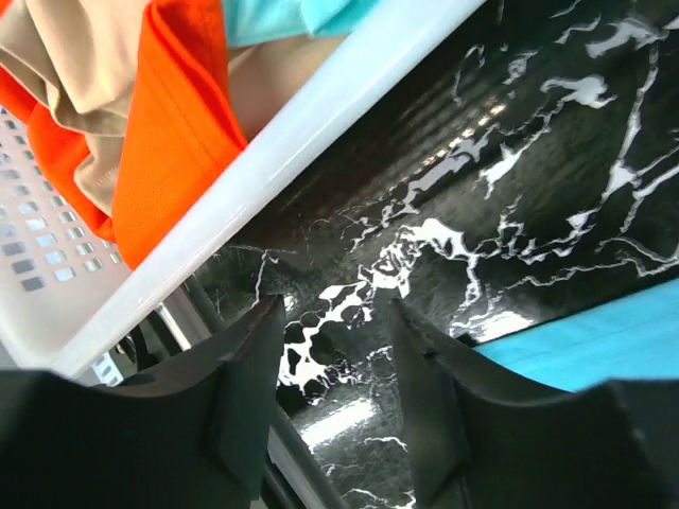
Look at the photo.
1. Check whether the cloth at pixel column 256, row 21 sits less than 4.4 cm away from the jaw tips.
No.
